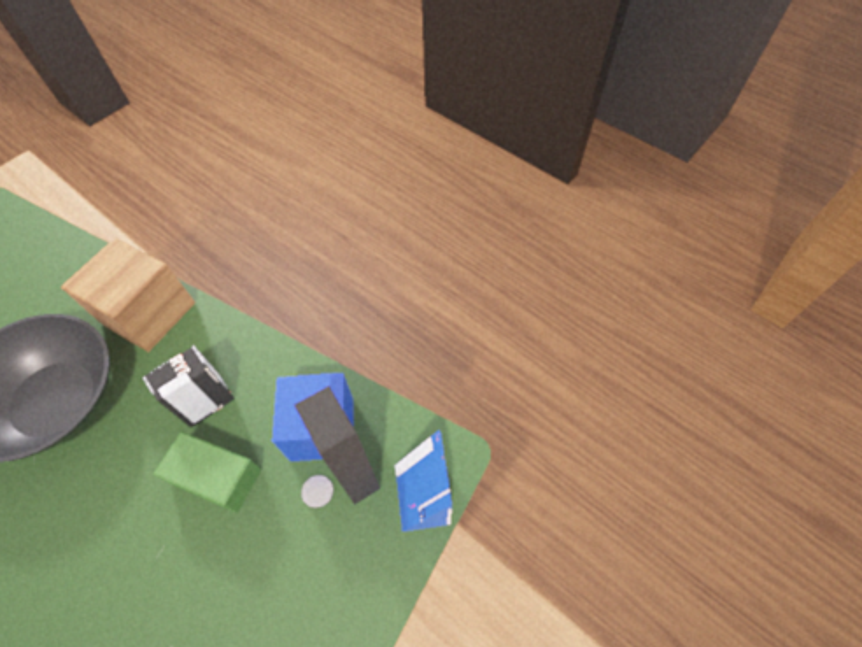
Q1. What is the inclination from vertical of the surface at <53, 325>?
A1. Around 28°

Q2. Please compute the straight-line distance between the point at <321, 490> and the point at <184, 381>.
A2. Around 12.4 centimeters

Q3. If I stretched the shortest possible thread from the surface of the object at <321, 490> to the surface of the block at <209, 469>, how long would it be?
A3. Around 3.5 centimeters

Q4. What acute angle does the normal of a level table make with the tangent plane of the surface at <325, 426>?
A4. Around 90°

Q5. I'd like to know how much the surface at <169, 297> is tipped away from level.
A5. Around 90°

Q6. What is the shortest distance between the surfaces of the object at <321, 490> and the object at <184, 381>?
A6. Around 9.3 centimeters

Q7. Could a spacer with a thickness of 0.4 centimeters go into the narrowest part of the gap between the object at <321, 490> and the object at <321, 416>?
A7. Yes

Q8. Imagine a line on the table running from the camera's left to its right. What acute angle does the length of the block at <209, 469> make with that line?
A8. Around 22°

